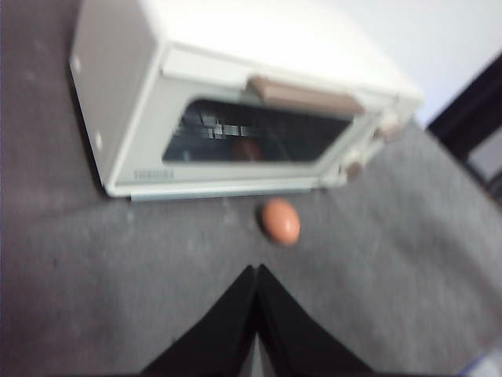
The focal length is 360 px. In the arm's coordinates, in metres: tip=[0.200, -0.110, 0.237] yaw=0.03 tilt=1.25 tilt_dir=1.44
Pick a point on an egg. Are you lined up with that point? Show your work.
Egg: pixel (279, 216)
Spot straight below the gripper: below the image
Error right in the image ≈ 0.117 m
Error up in the image ≈ 0.242 m
Image right, in the arm's axes = (cos(yaw), sin(yaw)) = (cos(0.03), sin(0.03)) = (1.000, 0.030)
Image up, in the arm's axes = (-sin(yaw), cos(yaw)) = (-0.030, 1.000)
Move = error right × image right + error up × image up = 0.117 × (1.000, 0.030) + 0.242 × (-0.030, 1.000) = (0.110, 0.246) m
Goal = tip + move = (0.200, -0.110) + (0.110, 0.246) = (0.310, 0.136) m
Distance to move = √(0.110² + 0.246²) = 0.269 m
Lined up (within 0.02 m)? 0.269 ≥ 0.02, so no
